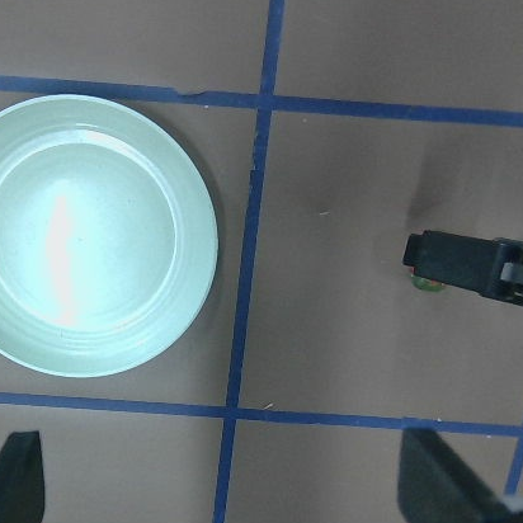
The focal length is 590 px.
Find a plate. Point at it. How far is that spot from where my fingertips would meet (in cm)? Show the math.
Where the fingertips would meet: pixel (220, 440), depth ≈ 15.9 cm
Plate: pixel (75, 238), depth ≈ 42.7 cm
Ahead = object depth − fingertip depth = 42.7 − 15.9 = 26.8 cm
Right of the fingertips ≈ -8.5 cm
Down from the fingertips ≈ -8.1 cm
Straight-line distance = √(ahead² + right² + down²) = √(26.8² + (-8.5)² + (-8.1)²) = 29.3 cm
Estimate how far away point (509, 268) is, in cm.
30.2
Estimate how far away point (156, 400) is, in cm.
47.1
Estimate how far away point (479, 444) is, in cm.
47.9
